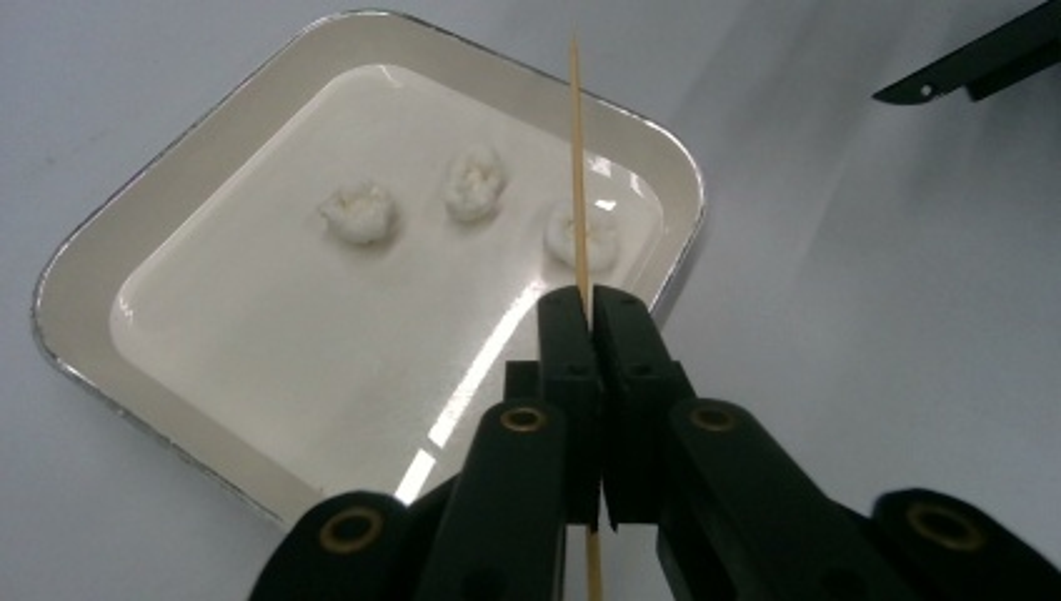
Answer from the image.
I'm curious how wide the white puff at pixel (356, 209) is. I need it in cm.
2.0cm
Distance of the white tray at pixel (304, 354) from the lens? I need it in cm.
15.4cm
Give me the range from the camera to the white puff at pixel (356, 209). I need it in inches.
6.3in
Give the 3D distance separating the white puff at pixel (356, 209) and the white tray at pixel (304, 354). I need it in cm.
4.5cm
